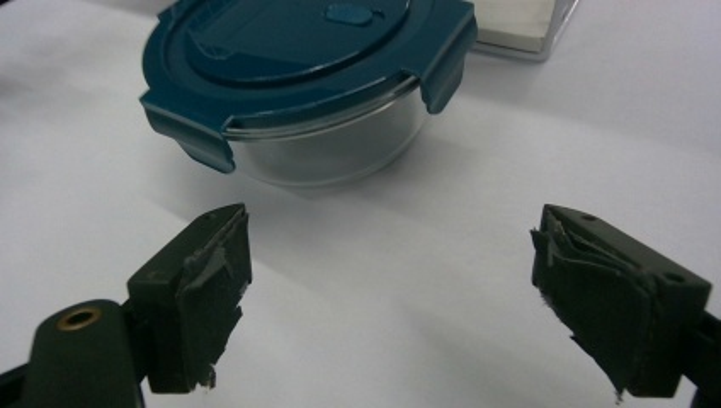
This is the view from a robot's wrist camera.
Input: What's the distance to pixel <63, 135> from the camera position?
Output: That's 263 mm.
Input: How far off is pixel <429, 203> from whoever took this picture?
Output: The camera is 182 mm from pixel <429, 203>.
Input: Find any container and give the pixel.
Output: <310, 80>
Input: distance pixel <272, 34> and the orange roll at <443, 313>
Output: This image doesn't seem to have an orange roll in it.
